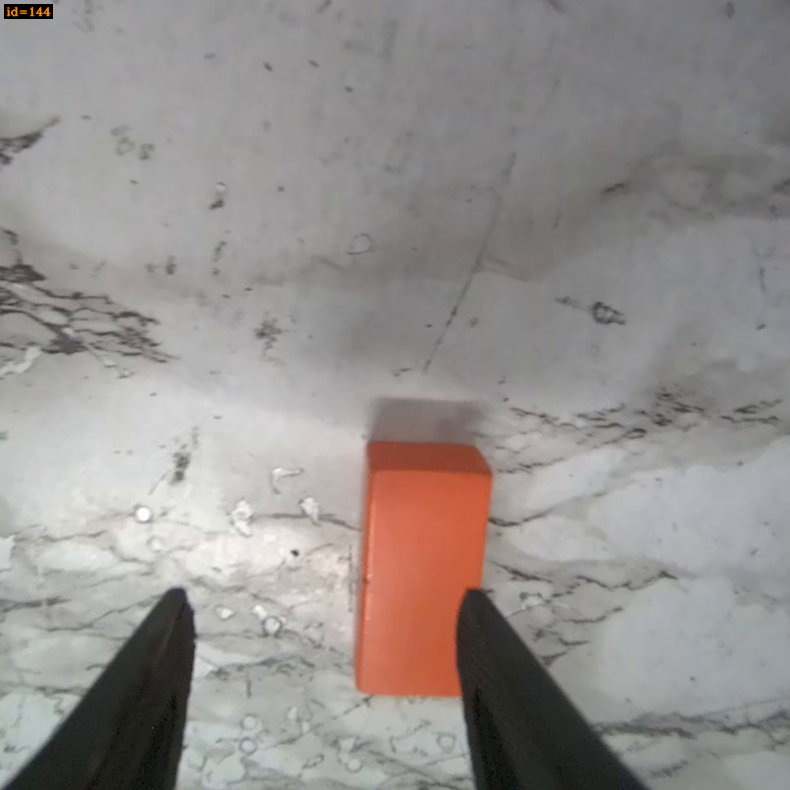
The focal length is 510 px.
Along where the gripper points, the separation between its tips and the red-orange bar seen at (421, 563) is 2.5 centimetres.
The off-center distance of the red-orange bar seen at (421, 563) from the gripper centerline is 2.4 centimetres right.
